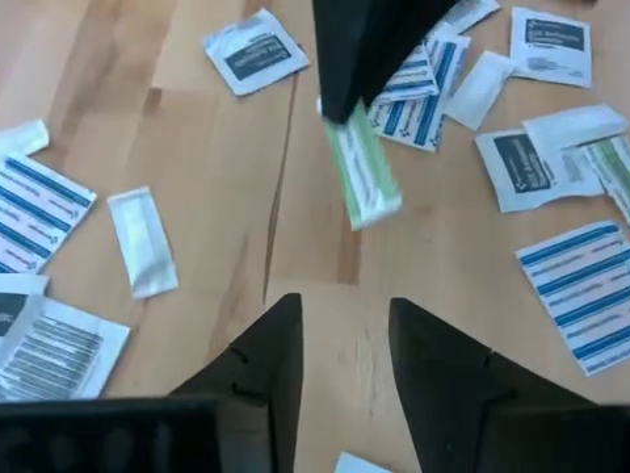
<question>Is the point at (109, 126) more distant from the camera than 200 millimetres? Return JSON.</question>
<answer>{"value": true}</answer>
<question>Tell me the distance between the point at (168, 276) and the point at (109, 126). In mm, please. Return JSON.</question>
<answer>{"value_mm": 100}</answer>
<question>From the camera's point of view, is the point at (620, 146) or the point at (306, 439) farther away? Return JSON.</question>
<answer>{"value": "point at (620, 146)"}</answer>
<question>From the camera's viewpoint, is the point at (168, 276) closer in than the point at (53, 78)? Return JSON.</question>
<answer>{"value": true}</answer>
